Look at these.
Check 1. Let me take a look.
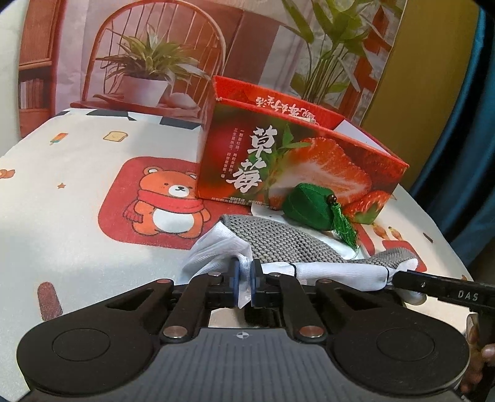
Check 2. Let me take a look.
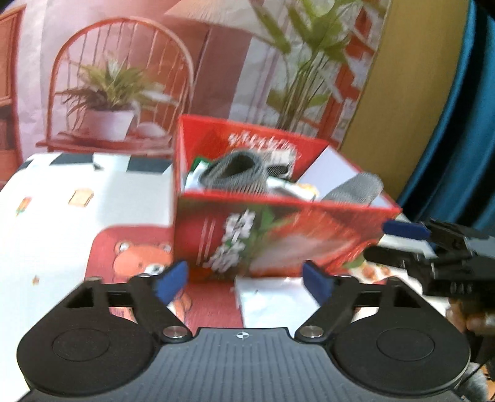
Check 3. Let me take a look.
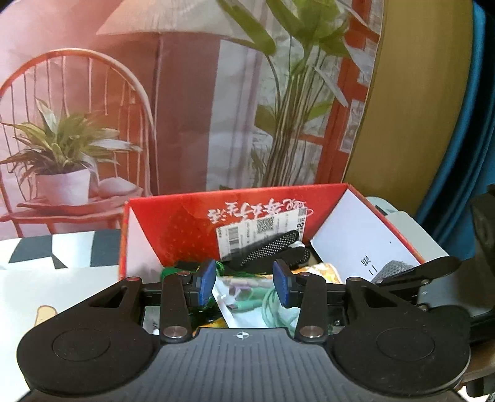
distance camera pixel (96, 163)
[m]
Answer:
0.394 m from the camera.
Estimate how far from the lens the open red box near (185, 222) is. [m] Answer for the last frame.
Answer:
The camera is 0.263 m from the open red box near (185, 222).
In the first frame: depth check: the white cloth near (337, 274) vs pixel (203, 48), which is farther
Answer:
pixel (203, 48)
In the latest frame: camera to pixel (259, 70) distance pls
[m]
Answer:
Somewhere near 0.390 m.
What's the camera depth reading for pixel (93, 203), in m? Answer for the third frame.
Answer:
That's 0.438 m.
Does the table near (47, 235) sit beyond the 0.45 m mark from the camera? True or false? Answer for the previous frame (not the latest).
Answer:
False
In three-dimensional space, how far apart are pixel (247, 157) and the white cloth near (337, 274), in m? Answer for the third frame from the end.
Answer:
Best guess: 0.158 m.
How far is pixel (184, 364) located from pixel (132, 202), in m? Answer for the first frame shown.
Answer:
I'd say 0.237 m.
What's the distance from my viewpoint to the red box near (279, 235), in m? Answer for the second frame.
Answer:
It's 0.237 m away.
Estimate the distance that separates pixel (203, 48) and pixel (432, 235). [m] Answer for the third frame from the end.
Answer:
Roughly 0.778 m in a straight line.
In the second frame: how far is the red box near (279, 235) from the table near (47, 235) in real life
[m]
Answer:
About 0.310 m apart.
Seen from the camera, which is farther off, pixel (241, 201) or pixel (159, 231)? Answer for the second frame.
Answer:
Probably pixel (159, 231).
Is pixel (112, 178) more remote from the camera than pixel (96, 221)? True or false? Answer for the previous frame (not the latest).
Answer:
True
